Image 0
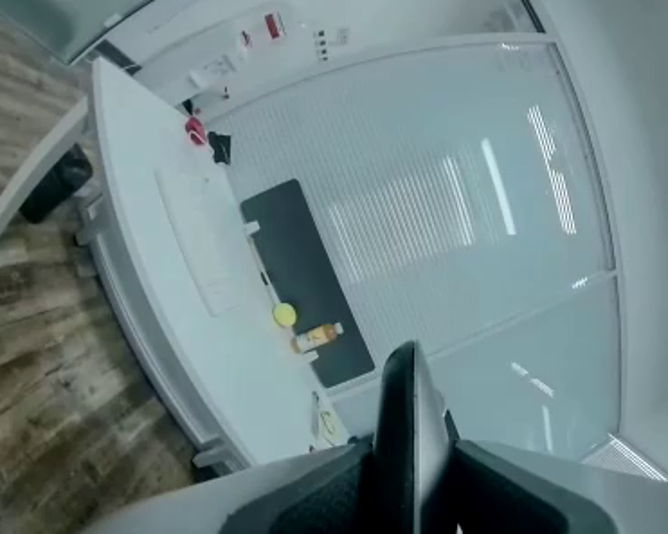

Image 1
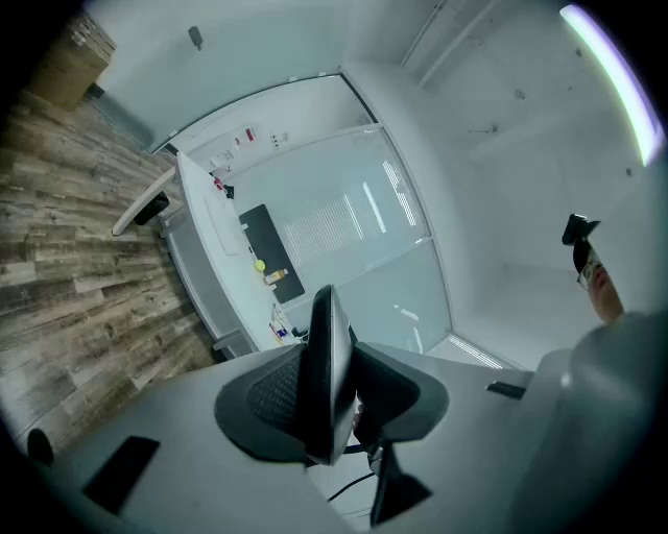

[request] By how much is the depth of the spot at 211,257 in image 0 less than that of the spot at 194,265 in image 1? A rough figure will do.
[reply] 17 inches
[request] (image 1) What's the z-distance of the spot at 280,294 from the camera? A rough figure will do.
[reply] 46 inches
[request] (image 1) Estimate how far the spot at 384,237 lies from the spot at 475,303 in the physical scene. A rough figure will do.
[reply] 56 inches
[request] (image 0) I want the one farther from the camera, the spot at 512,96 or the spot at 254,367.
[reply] the spot at 512,96
